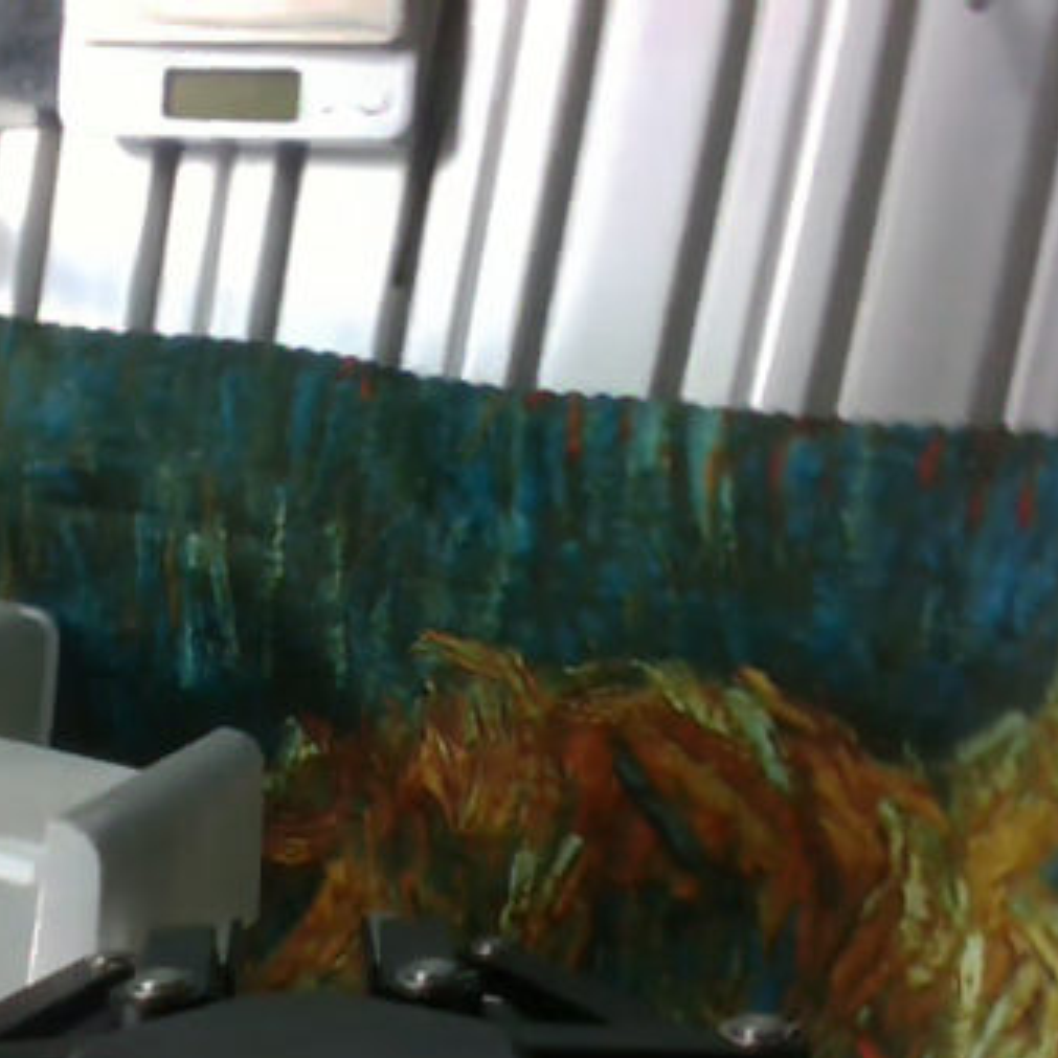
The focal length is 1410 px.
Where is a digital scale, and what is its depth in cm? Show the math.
Location: (180, 67)
Edge pixels: (61, 72), (422, 72)
Size in pixels = 422 - 61 = 361 px
Physical size ~ 10.8 cm
Depth = focal length * physical size / size in pixels = 1410 * 10.8 / 361 = 42.2 cm
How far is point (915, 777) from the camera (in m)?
0.371
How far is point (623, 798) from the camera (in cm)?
39.5
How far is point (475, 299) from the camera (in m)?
0.402
